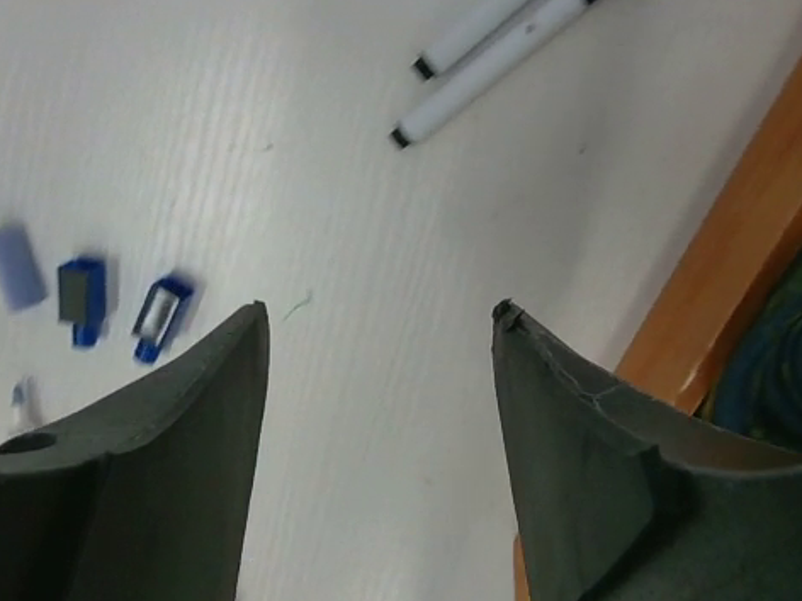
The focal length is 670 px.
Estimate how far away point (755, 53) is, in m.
0.199
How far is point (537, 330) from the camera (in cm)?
12.2
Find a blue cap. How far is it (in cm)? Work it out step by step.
Position in the image: (9, 245)
Edges: (3, 228), (29, 305)
Span in pixels = sqrt((29 - 3)^2 + (305 - 228)^2) = 81 px
Real span ≈ 3.1 cm
Distance = focal length * real span / span in pixels = 670 * 3.1 / 81 = 25.6 cm
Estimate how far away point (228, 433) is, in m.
0.110
